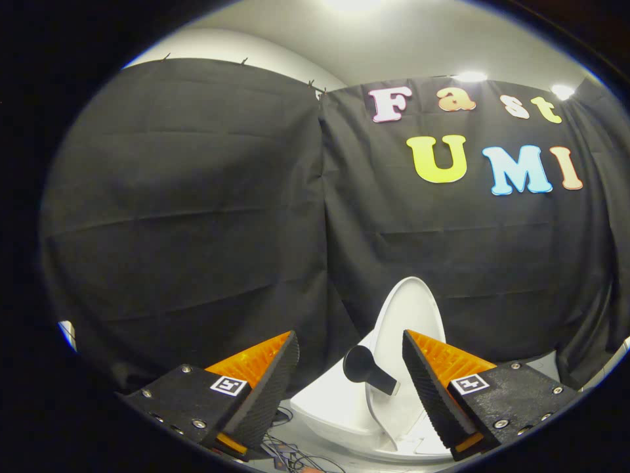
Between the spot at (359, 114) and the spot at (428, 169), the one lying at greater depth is the spot at (359, 114).
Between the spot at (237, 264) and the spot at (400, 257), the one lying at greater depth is the spot at (400, 257).
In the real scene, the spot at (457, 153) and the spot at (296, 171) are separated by 869 millimetres, point to point.
